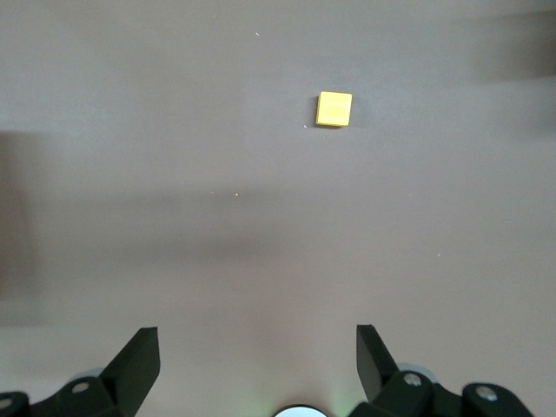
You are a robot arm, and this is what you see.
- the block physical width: 0.05 m
